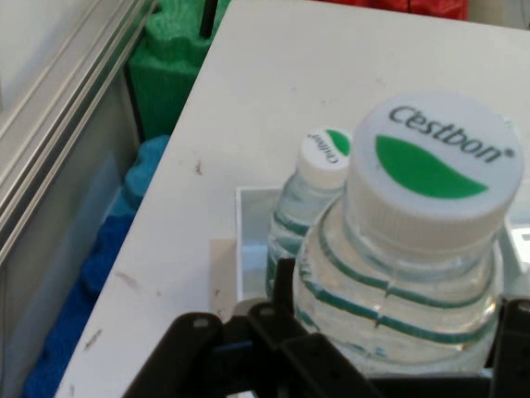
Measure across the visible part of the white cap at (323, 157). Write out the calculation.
Physical size: about 3.1 cm
Edge pixels: (320, 187), (326, 129)
Size in the image = sqrt((326 - 320)^2 + (187 - 129)^2) = 58 px
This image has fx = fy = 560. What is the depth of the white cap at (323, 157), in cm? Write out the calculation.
Distance from the camera = focal length * physical size / size in the image = 560 * 3.1 / 58 = 29.9 cm
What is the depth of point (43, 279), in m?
0.77
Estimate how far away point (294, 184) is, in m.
0.31
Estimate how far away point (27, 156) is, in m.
0.55
